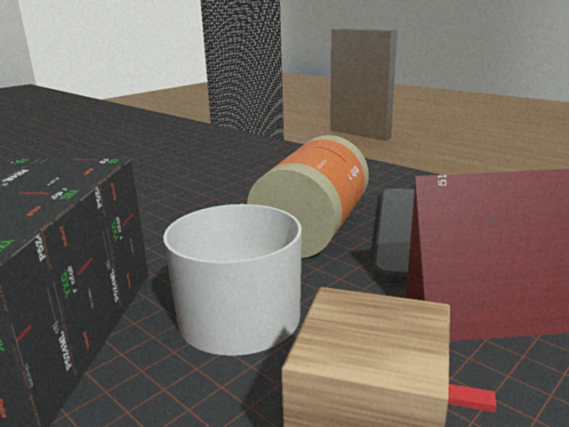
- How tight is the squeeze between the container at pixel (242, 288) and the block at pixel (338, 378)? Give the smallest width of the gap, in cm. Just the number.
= 3
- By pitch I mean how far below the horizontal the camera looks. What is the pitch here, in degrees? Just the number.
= 23
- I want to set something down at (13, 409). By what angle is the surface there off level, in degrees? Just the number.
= 90
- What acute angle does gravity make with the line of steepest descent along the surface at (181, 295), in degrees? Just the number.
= 2
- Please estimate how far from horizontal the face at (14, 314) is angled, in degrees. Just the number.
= 90
